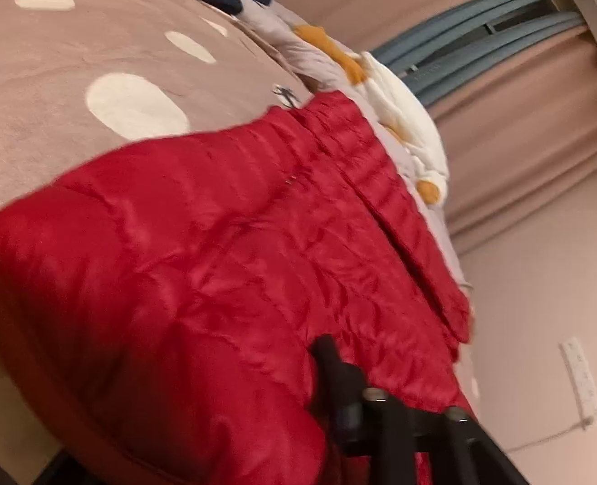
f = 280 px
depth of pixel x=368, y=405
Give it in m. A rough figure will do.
0.07

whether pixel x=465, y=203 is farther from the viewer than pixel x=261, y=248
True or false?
True

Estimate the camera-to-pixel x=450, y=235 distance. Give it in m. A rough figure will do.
1.49

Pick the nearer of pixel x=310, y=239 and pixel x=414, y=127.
pixel x=310, y=239

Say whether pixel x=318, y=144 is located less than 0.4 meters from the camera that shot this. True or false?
True

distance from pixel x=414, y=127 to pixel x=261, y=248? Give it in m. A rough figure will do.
0.78

